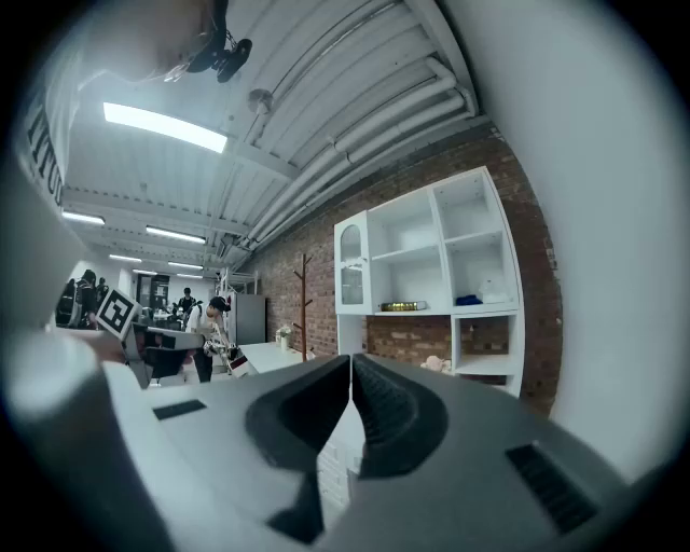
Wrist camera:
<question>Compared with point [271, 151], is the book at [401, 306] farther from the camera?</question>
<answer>Nope</answer>
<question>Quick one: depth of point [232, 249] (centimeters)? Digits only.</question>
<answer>344</answer>
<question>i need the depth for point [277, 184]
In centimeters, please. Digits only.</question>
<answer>199</answer>
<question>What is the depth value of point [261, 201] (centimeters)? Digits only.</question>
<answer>231</answer>
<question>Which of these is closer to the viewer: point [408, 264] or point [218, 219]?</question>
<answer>point [408, 264]</answer>
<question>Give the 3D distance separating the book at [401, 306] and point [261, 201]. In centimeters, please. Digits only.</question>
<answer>260</answer>
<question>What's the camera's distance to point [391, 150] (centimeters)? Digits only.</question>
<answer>114</answer>
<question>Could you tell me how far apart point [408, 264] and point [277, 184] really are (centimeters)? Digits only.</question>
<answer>204</answer>
